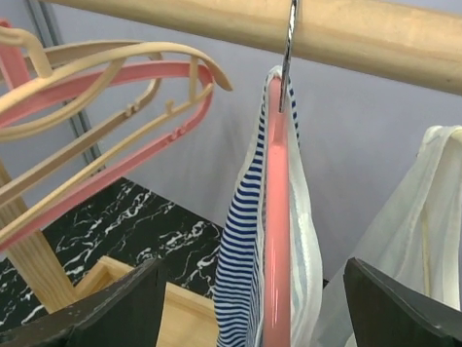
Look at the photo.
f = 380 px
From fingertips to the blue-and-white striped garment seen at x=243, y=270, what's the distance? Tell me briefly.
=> Approximately 28.9 cm.
